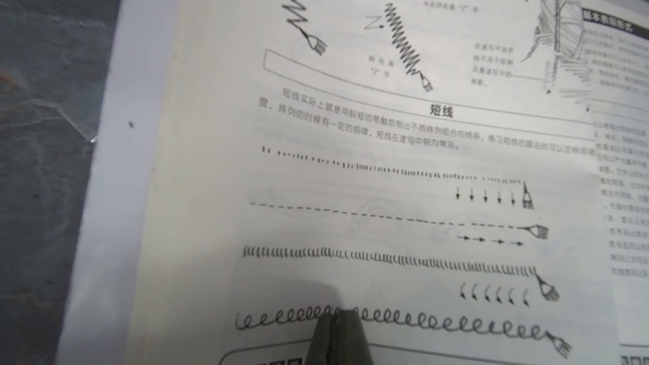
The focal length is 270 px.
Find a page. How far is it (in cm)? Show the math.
Location: (375, 164)
Edges: (151, 183), (598, 183)
Apparent size = 598 - 151 = 447 px
Real size ~ 18.1 cm
Depth = focal length * real size / apparent size = 270 * 18.1 / 447 = 10.9 cm
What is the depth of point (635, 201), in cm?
12.8
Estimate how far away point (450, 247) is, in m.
0.106
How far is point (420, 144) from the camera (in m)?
0.115
